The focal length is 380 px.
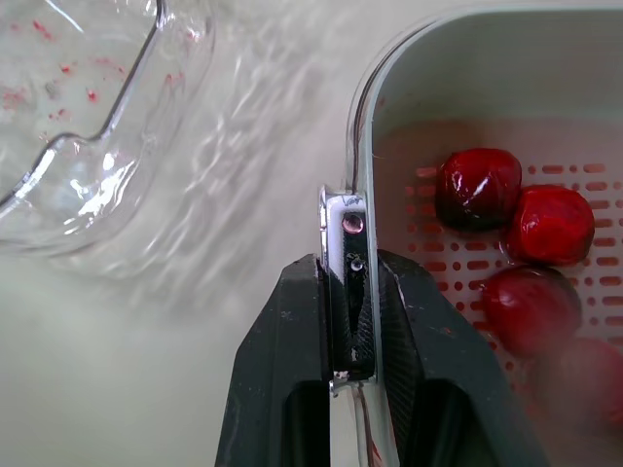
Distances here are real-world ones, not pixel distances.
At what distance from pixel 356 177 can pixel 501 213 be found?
7.7 cm

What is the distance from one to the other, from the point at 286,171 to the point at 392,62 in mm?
88

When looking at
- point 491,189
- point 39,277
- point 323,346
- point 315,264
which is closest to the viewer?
point 323,346

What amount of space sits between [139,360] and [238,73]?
0.447 feet

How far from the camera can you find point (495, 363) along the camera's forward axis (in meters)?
0.060

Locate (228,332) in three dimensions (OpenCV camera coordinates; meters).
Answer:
(-0.036, 0.042, 0.166)

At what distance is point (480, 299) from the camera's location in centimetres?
14.3

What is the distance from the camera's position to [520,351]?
0.447 ft

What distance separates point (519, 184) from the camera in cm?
14.0

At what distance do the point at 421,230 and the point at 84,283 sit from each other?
147 millimetres

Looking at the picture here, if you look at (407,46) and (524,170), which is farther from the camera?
(524,170)

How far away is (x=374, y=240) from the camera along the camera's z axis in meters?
0.083

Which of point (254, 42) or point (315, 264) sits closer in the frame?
point (315, 264)

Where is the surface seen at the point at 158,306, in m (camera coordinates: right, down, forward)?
(-0.067, 0.031, 0.168)

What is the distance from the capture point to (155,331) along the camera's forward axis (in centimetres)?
16.6

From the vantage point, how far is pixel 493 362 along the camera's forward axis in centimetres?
6.1

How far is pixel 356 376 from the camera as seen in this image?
78 millimetres

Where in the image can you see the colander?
[420,89]
